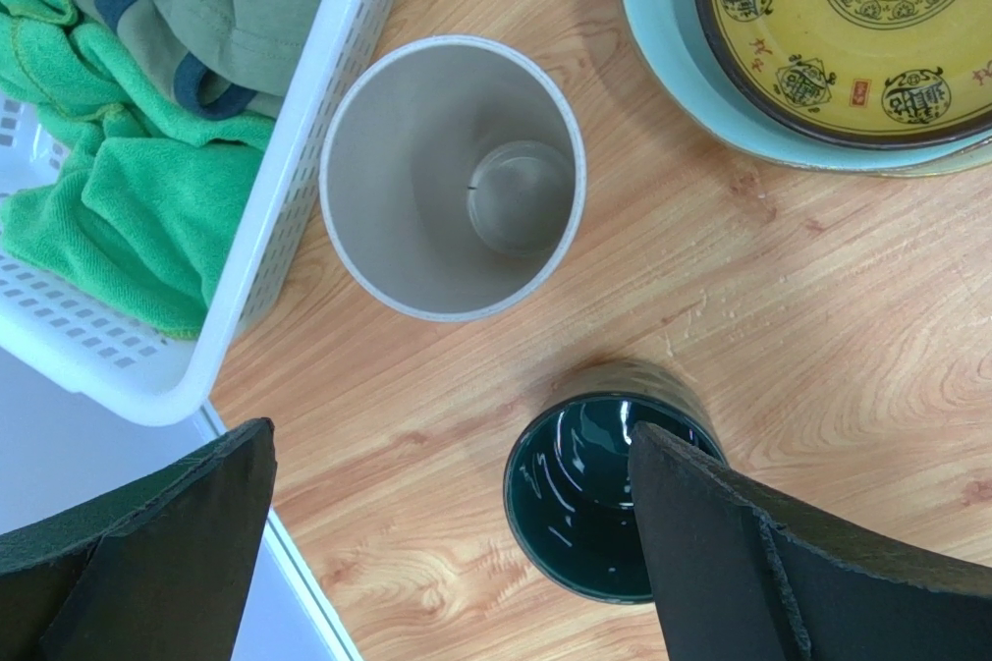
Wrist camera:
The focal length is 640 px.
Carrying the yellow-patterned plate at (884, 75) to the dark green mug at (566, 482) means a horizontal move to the left in the frame.
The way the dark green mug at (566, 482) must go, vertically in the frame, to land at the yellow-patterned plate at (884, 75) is up.
